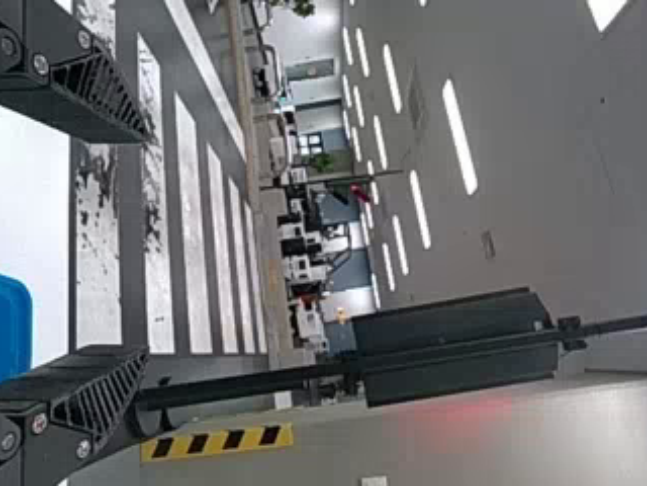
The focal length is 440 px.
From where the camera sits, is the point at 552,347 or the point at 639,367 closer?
the point at 552,347

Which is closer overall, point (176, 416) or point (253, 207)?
point (176, 416)

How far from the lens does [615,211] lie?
97.57 inches

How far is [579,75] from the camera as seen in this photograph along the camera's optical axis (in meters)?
2.638

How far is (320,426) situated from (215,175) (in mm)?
3207

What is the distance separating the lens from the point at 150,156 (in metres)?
2.940

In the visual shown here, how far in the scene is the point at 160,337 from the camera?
267.5 centimetres

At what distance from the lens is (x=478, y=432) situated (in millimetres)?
2172

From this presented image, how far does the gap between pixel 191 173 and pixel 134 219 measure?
138.5 cm

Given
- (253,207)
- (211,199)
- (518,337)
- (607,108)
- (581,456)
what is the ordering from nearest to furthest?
(518,337)
(581,456)
(607,108)
(211,199)
(253,207)

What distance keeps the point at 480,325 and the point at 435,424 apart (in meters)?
0.809

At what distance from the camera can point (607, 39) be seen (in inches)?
93.10

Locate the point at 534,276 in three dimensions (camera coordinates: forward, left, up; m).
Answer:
(3.561, -1.664, -0.264)

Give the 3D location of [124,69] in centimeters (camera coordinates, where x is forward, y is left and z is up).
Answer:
(268.9, 126.2, 109.4)

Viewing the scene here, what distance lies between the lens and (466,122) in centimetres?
463.7

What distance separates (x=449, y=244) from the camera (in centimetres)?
578.7

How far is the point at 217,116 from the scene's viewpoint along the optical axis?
5.248 meters

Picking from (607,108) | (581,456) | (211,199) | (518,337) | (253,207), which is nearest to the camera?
(518,337)

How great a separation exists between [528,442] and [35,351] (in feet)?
7.441

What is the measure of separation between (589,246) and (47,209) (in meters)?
2.989

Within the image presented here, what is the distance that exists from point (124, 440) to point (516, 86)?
3.538 meters

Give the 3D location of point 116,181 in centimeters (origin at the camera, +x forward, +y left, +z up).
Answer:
(236.8, 115.3, 34.3)
